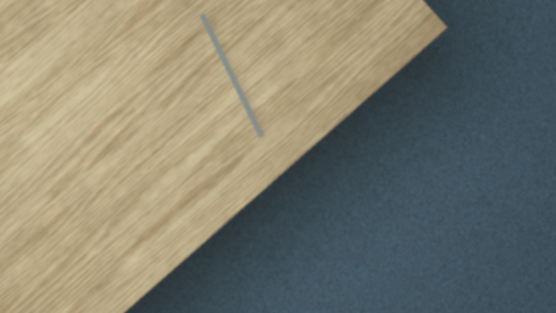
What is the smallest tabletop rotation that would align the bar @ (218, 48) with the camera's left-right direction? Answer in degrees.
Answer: 64
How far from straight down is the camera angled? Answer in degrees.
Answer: 1
